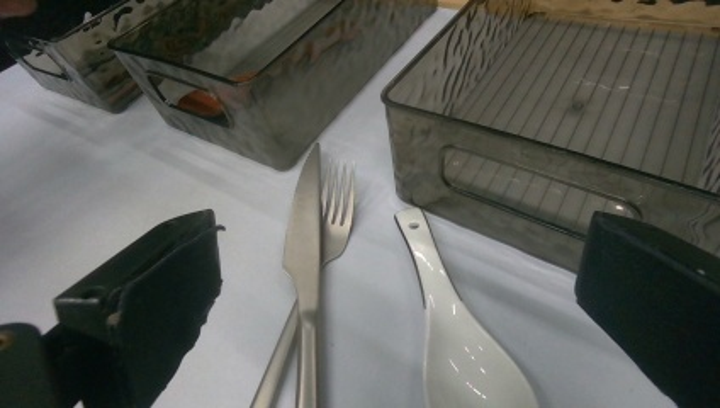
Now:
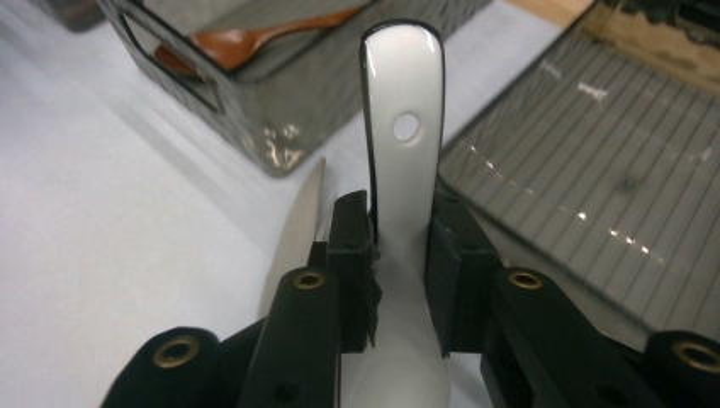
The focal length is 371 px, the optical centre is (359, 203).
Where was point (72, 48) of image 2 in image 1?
[114, 123]
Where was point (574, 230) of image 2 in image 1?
hidden
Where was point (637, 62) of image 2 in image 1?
[567, 21]
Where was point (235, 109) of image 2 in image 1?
[241, 113]
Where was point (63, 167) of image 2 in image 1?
[120, 202]
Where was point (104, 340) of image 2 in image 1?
hidden
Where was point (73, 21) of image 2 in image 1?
[114, 104]
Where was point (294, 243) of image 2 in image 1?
[304, 205]
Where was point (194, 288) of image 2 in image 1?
[233, 259]
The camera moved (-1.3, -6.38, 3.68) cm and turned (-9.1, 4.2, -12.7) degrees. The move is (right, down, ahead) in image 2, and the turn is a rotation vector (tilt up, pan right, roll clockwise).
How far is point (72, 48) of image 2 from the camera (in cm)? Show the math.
Same point in image 1: (114, 123)
Lens distortion: small
With the camera's turn undone = (114, 123) rotated by (9.1, -4.2, 12.7) degrees = (90, -10)
Shift in y = -10 - 48 = -58 px
Pixels from centre = -10 - 203 = -213 px
Depth = (focal length * move down - pixels from centre * move ahead) / shift = (371 * (-6.38) - (-213) * 3.68) / (-58) = (-2366.98 - (-783.84)) / (-58) = -1583.14 / (-58) = 27.3 cm
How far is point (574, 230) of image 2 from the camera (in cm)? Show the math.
Same point in image 1: hidden, so can't triangulate
Depth ~ 20.7 cm
